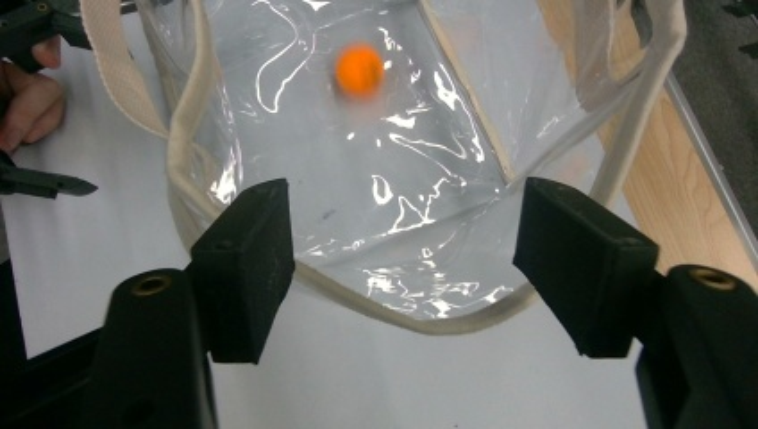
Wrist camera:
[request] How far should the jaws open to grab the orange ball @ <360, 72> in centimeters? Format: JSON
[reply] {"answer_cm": 4.1}
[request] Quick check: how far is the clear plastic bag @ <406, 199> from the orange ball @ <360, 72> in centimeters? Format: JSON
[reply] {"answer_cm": 11.7}
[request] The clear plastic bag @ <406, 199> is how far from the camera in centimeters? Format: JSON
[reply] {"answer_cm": 32.6}
